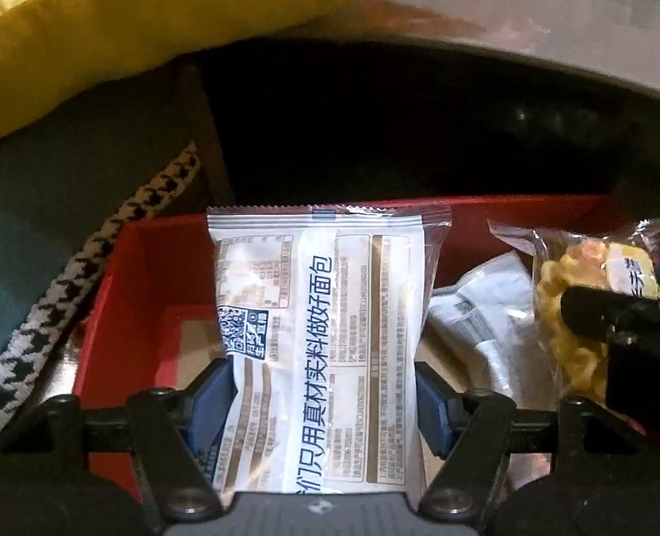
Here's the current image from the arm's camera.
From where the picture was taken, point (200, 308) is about 257 millimetres away.
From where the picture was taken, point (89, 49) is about 140 millimetres away.
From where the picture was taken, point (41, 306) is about 187 millimetres away.
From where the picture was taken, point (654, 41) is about 219 millimetres away.
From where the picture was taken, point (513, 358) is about 199 millimetres away.
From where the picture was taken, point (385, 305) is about 152 millimetres away.
